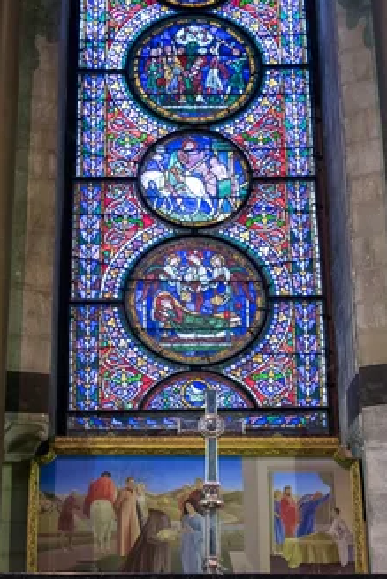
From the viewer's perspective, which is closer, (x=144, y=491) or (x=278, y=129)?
(x=144, y=491)

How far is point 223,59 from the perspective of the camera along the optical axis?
1042cm

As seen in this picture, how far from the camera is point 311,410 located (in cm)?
934

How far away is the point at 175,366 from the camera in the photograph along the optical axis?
373 inches

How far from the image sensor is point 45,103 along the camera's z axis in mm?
9439

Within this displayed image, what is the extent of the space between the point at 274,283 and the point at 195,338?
0.78m

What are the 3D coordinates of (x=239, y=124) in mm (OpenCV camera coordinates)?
(381, -1371, 10227)

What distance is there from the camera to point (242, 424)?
9032 millimetres

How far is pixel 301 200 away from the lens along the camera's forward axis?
10.0 metres

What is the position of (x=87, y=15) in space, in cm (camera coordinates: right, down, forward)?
(-92, -237, 1059)

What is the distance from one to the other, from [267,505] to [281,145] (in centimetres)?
311

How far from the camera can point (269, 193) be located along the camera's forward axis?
10019 millimetres

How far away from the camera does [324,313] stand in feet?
31.7

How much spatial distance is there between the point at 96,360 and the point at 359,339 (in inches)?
81.9

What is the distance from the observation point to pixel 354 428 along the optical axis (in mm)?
8674

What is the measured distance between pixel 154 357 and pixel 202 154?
179 cm

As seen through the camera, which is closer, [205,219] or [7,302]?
[7,302]

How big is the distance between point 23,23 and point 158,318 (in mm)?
2560

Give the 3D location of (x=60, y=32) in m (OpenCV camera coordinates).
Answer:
(-1.07, -2.07, 9.85)

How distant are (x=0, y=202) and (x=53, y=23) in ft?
6.40

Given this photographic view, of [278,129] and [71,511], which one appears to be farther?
[278,129]
